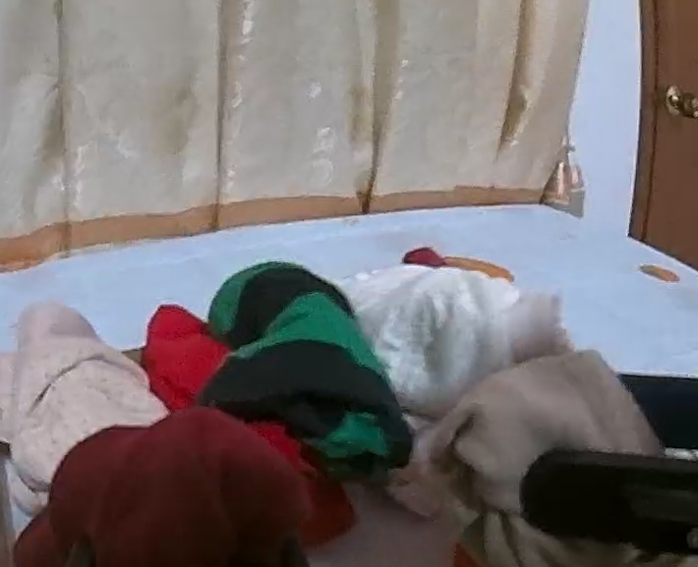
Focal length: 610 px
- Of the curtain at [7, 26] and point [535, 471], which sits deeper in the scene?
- My answer is the curtain at [7, 26].
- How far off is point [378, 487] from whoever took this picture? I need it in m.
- The camera is 0.266 metres from point [378, 487].
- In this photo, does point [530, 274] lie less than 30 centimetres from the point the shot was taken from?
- nope
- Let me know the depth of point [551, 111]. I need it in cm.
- Looks like 80.5 centimetres.
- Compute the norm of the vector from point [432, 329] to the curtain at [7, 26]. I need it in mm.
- The distance is about 462 millimetres.
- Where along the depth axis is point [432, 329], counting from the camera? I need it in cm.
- 26.3 centimetres or so.
